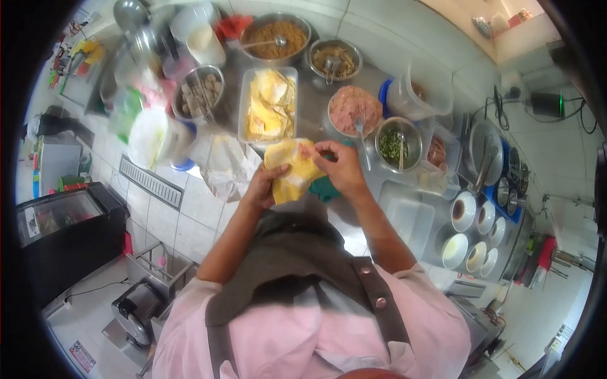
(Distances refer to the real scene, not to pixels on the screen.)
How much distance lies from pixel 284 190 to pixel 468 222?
2.452 feet

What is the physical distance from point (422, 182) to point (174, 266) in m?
2.35

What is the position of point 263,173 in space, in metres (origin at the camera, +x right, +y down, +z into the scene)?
(-0.106, -0.038, 0.393)

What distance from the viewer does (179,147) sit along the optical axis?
454 mm

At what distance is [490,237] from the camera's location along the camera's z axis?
0.65 meters

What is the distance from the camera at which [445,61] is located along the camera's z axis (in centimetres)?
41.9

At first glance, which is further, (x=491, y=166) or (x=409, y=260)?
(x=491, y=166)

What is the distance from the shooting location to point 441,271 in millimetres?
1600

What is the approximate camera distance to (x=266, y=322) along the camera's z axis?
164 mm

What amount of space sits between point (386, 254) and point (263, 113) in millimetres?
490

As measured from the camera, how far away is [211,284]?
11.81 inches

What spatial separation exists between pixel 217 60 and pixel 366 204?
2.008 feet

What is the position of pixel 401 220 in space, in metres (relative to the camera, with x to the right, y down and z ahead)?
(0.300, 0.100, 0.621)

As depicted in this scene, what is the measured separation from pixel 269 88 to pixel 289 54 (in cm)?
12.6

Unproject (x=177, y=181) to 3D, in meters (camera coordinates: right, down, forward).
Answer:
(-1.262, -0.099, 1.471)

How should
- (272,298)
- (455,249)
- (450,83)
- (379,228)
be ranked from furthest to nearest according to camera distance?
1. (455,249)
2. (450,83)
3. (379,228)
4. (272,298)

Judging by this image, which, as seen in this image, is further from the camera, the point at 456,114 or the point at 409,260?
the point at 456,114

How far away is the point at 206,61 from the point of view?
1.440ft

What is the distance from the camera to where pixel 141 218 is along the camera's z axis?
1.49m

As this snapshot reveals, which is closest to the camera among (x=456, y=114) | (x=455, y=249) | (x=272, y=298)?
(x=272, y=298)

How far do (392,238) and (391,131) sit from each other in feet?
1.28

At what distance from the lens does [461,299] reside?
181.7 cm
